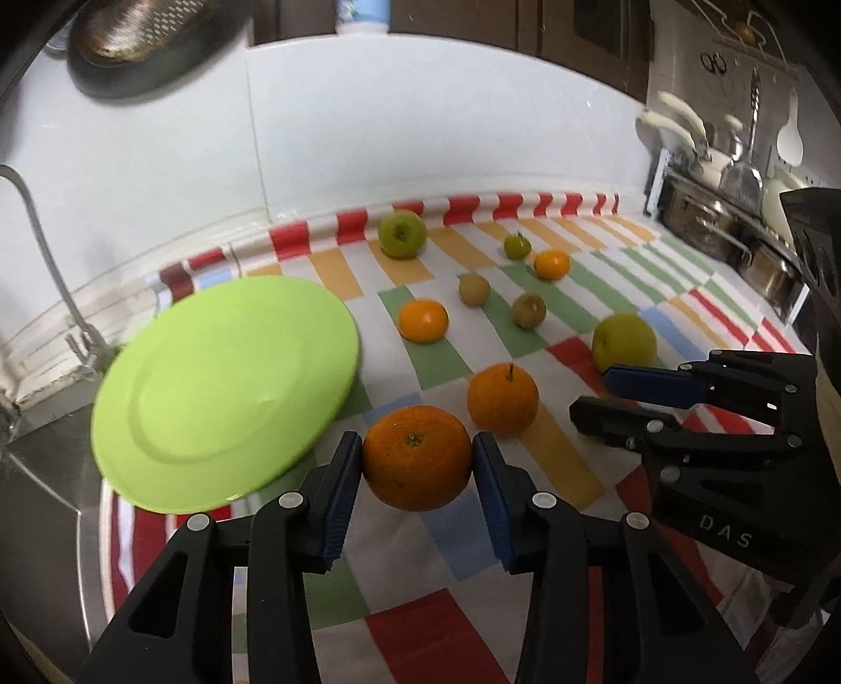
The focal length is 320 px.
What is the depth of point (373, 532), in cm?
13.7
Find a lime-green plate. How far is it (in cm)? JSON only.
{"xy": [220, 390], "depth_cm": 19.0}
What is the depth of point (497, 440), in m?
0.175
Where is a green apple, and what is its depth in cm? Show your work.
Pixel: (401, 234)
Edges: (377, 235), (427, 235)
Apparent size = 427 - 377 = 50 px
Real size: about 4.9 cm
Distance = focal length * real size / apparent size = 320 * 4.9 / 50 = 31.4 cm
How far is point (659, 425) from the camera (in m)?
0.098
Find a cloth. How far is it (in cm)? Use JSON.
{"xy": [437, 626], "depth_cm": 10.5}
